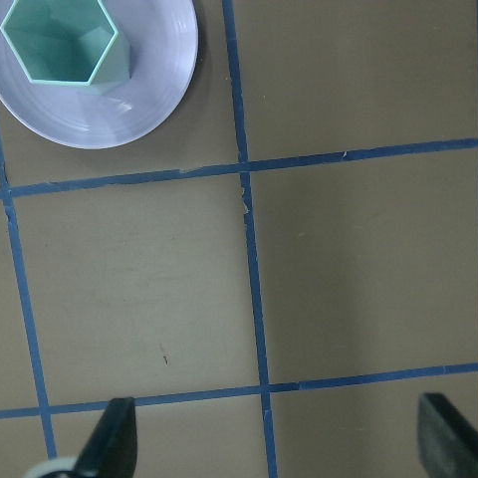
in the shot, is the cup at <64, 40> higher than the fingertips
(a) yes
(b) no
a
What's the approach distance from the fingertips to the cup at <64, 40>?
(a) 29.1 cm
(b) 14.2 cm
a
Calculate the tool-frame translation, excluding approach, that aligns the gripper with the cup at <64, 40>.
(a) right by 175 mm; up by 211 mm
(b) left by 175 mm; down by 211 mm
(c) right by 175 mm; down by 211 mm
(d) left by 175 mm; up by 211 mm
d
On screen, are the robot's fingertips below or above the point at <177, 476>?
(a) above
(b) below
a
